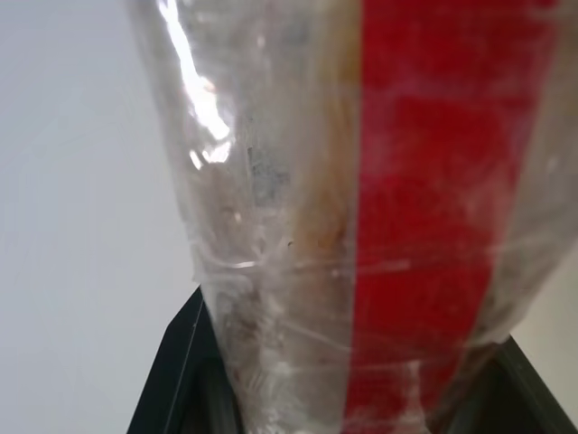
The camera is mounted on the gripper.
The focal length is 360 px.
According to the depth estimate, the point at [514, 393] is 6.5 centimetres from the camera.
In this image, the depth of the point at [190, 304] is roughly 7.0 centimetres.
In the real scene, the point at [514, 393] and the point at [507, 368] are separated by 0.4 centimetres, point to point.
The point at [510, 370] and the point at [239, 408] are 5.2 centimetres apart.
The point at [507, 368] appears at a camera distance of 6.8 centimetres.
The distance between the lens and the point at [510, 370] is 6.8 centimetres.
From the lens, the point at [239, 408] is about 6.8 centimetres away.
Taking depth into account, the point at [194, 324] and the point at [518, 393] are 6.1 centimetres apart.
